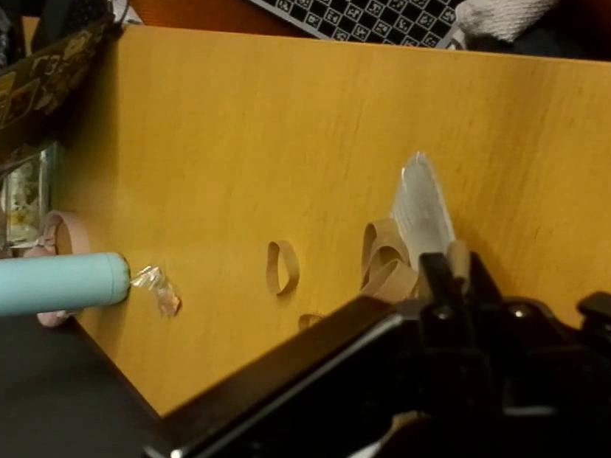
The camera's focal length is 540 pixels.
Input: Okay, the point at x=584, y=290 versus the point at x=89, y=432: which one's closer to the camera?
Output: the point at x=584, y=290
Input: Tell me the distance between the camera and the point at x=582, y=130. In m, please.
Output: 0.283 meters
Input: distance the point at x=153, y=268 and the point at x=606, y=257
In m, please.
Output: 0.537 meters
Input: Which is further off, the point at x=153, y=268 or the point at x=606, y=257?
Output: the point at x=153, y=268
